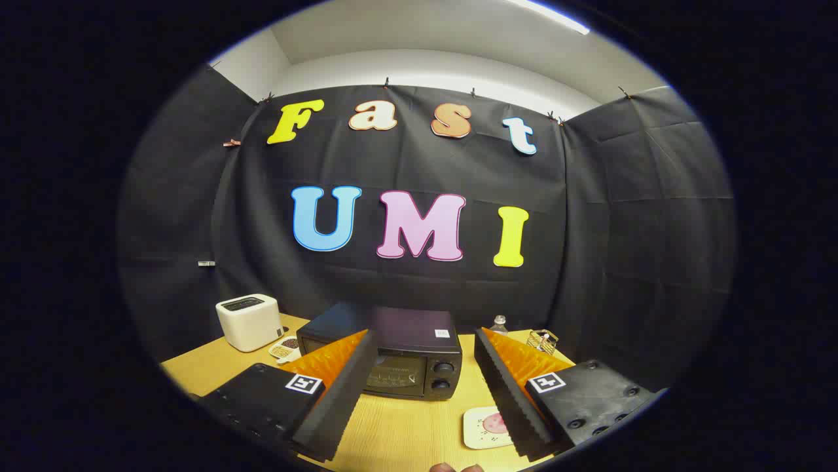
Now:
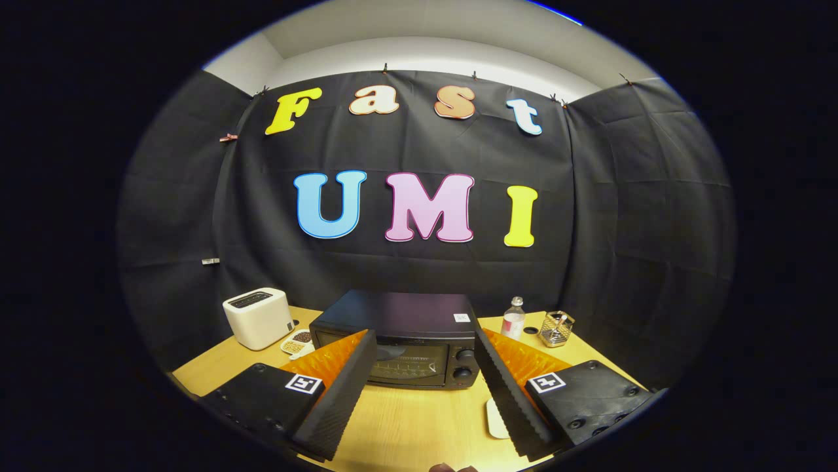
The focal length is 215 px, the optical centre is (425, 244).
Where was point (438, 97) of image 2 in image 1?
[435, 115]
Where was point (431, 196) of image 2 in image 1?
[422, 216]
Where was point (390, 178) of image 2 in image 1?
[384, 196]
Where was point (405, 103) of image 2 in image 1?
[403, 120]
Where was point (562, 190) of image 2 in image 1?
[554, 211]
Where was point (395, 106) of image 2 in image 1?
[393, 123]
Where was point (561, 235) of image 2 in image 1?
[550, 255]
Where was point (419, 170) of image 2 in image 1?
[412, 189]
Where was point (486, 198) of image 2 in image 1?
[477, 219]
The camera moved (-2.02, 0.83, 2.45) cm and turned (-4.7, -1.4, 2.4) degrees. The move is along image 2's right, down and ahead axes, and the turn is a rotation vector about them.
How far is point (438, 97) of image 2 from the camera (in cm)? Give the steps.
In image 1: (435, 115)
Lens distortion: too large to triangulate
Depth ≈ 83.5 cm
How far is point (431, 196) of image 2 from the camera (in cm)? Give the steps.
In image 1: (422, 216)
Lens distortion: small
Corrected for the turn = (422, 216) rotated by (4.7, 1.4, -2.4) degrees = (426, 198)
Disparity in x = 426 - 431 = -5 px, too small to triangulate
Depth ≈ 87.5 cm
